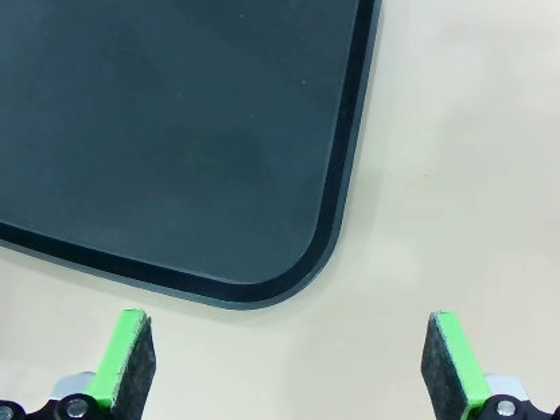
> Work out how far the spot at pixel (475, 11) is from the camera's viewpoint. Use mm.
The spot at pixel (475, 11) is at a depth of 304 mm.
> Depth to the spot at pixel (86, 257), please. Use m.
The camera sees the spot at pixel (86, 257) at a depth of 0.301 m.
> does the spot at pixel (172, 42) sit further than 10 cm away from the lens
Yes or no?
Yes.
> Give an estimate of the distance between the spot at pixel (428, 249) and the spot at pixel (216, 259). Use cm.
The straight-line distance between the spot at pixel (428, 249) and the spot at pixel (216, 259) is 13.3 cm.
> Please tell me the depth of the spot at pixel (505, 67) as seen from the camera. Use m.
Looking through the camera, the spot at pixel (505, 67) is about 0.301 m away.
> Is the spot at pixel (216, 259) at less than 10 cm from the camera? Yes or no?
No.
